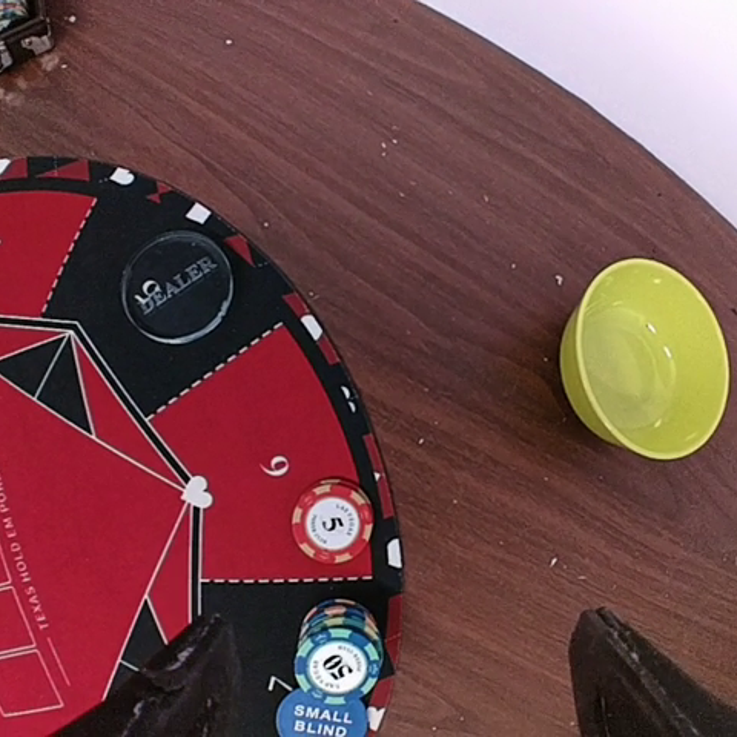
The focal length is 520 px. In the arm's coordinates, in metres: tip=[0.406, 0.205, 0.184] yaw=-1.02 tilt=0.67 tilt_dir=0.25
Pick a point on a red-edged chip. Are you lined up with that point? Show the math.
Red-edged chip: pixel (333, 513)
Where the gripper would land, going straight down: (330, 548)
Error right in the picture ≈ 0.002 m
Error up in the picture ≈ 0.017 m
Picture right, in the arm's axes = (cos(yaw), sin(yaw)) = (cos(-1.02), sin(-1.02)) = (0.523, -0.852)
Picture up, in the arm's axes = (-sin(yaw), cos(yaw)) = (0.852, 0.523)
Move = error right · picture right + error up · picture up = 0.002 · (0.523, -0.852) + 0.017 · (0.852, 0.523) = (0.016, 0.007) m
Target = tip + move = (0.406, 0.205) + (0.016, 0.007) = (0.422, 0.212) m
Distance to move = √(0.016² + 0.007²) = 0.017 m
Lined up (within 0.02 m)? 0.017 < 0.02, so yes
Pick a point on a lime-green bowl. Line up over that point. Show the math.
Lime-green bowl: pixel (644, 352)
Where the gripper would land, going straight down: (330, 548)
Error right in the picture ≈ 0.195 m
Error up in the picture ≈ 0.106 m
Picture right, in the arm's axes = (cos(yaw), sin(yaw)) = (cos(-1.02), sin(-1.02)) = (0.523, -0.852)
Picture up, in the arm's axes = (-sin(yaw), cos(yaw)) = (0.852, 0.523)
Move = error right · picture right + error up · picture up = 0.195 · (0.523, -0.852) + 0.106 · (0.852, 0.523) = (0.192, -0.111) m
Target = tip + move = (0.406, 0.205) + (0.192, -0.111) = (0.598, 0.094) m
Distance to move = √(0.192² + (-0.111)²) = 0.222 m
Already lined up (within 0.02 m)? 0.222 ≥ 0.02, so no
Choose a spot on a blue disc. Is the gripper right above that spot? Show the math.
Blue disc: pixel (306, 714)
Where the gripper would land, going straight down: (330, 548)
Error right in the picture ≈ -0.015 m
Error up in the picture ≈ -0.093 m
Picture right, in the arm's axes = (cos(yaw), sin(yaw)) = (cos(-1.02), sin(-1.02)) = (0.523, -0.852)
Picture up, in the arm's axes = (-sin(yaw), cos(yaw)) = (0.852, 0.523)
Move = error right · picture right + error up · picture up = -0.015 · (0.523, -0.852) + (-0.093) · (0.852, 0.523) = (-0.087, -0.036) m
Target = tip + move = (0.406, 0.205) + (-0.087, -0.036) = (0.319, 0.169) m
Distance to move = √((-0.087)² + (-0.036)²) = 0.094 m
Lined up (within 0.02 m)? 0.094 ≥ 0.02, so no
